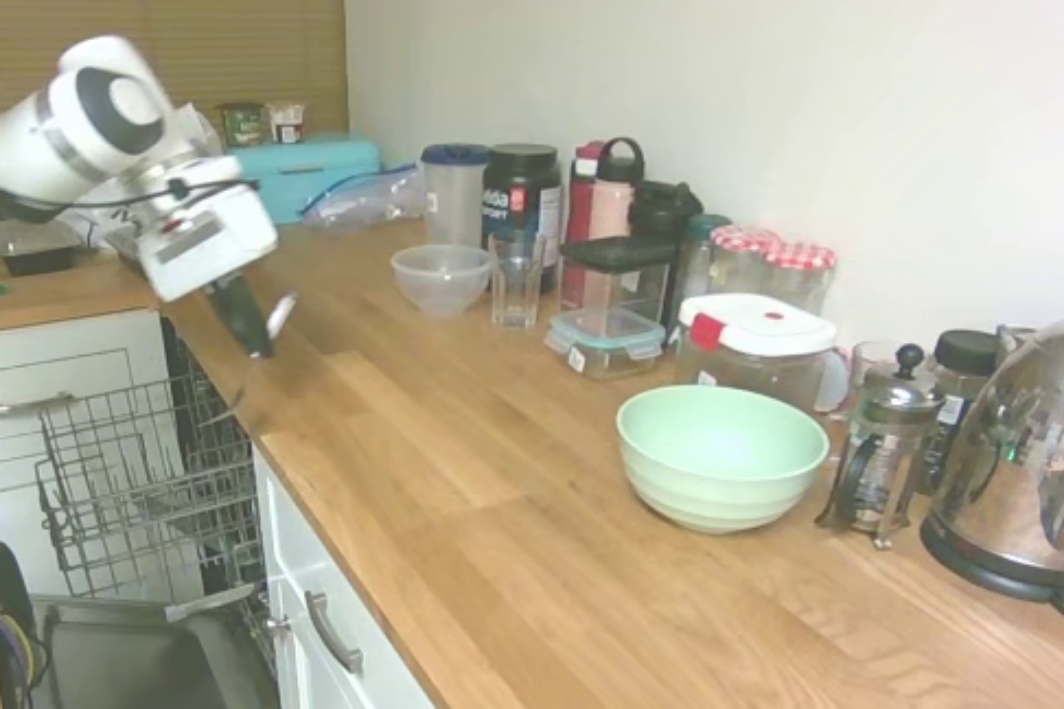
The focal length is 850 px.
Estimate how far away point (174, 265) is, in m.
0.95
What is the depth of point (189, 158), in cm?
88.6
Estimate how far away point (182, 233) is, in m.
0.92
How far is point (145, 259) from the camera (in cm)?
97.7
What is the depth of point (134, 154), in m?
0.81
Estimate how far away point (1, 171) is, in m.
0.79
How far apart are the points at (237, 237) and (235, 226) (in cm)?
1.2
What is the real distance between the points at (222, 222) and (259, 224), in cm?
3.7
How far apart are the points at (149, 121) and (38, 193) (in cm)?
12.6
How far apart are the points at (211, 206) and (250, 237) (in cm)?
4.8
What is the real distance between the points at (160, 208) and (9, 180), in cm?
14.0
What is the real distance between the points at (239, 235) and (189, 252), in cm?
9.7
